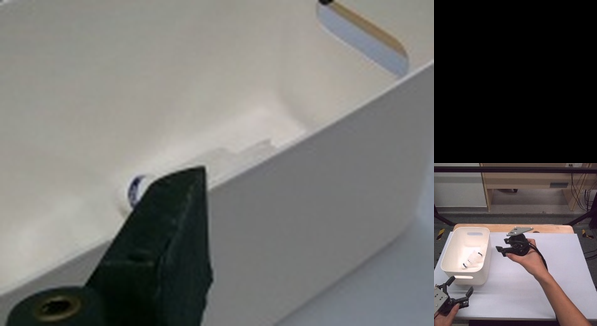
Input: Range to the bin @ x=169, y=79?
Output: The depth is 38.3 cm.
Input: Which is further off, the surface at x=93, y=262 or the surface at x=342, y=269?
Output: The surface at x=342, y=269 sits farther back.
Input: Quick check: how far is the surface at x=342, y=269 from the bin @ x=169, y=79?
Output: Roughly 17.6 cm.
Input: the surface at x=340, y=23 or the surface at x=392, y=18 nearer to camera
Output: The surface at x=392, y=18 is closer.
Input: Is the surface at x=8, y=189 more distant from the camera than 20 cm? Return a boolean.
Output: true
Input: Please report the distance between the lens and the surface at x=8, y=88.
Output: That's 33.0 cm.
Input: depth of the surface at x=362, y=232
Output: Looks like 29.1 cm.
